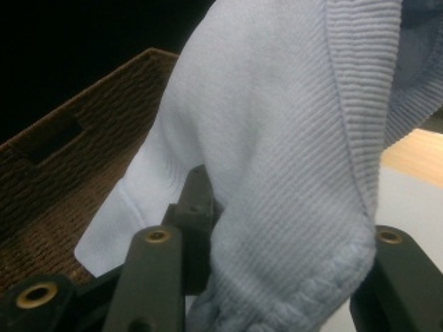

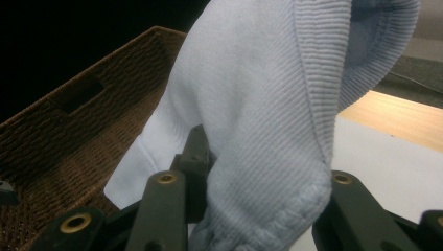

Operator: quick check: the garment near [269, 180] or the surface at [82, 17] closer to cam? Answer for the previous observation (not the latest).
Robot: garment near [269, 180]
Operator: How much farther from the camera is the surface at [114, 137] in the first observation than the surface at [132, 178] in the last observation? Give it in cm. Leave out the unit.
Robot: 30.2
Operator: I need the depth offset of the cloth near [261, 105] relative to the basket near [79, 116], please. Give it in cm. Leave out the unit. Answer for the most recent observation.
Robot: -35.0
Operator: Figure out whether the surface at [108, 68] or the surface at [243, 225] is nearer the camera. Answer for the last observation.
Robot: surface at [243, 225]
